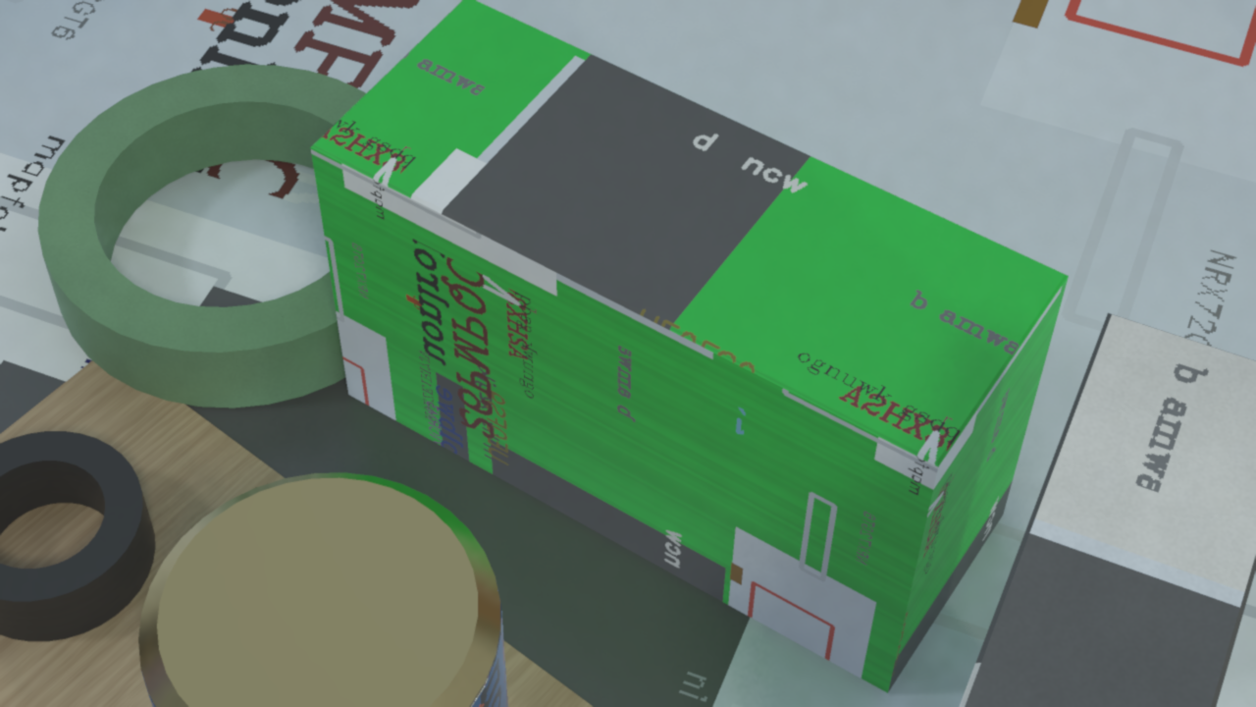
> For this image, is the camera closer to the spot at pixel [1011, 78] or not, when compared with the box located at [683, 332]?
Nope.
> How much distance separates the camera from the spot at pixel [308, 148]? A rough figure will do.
The depth is 61 centimeters.
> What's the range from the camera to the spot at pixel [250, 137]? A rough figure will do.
Estimated at 61 centimeters.
